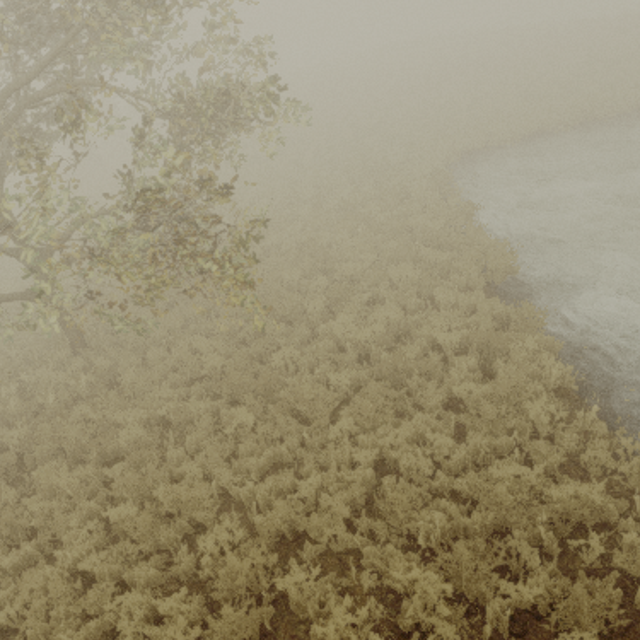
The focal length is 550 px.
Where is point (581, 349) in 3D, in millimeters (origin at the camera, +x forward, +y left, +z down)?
(9941, -4327, 485)

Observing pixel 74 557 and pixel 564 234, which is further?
pixel 564 234

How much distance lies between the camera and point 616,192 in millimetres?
15456

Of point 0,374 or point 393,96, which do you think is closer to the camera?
point 0,374

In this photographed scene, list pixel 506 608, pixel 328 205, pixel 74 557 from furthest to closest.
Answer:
pixel 328 205, pixel 74 557, pixel 506 608

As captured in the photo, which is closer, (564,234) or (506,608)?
(506,608)

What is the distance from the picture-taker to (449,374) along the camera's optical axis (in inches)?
387

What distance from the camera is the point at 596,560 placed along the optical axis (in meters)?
6.47

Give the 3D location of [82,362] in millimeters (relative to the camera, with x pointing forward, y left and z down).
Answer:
(11491, 5277, 942)

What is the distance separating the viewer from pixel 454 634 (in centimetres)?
607

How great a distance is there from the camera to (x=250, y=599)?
22.0 ft

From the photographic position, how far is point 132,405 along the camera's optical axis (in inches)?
401

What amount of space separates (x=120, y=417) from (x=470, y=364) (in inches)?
243

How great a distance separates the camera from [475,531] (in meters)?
6.93

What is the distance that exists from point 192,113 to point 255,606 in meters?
9.47

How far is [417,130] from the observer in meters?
22.8

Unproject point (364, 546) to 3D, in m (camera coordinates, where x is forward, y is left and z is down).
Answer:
(7.11, -0.52, 2.89)

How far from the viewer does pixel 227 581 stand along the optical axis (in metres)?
6.62

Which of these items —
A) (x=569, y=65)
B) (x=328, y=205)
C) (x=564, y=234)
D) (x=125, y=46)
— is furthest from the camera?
(x=569, y=65)

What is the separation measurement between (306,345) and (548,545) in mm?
5856

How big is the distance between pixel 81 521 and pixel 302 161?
1749cm

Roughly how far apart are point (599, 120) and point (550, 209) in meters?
7.51

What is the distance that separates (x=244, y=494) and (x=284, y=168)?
17302 mm
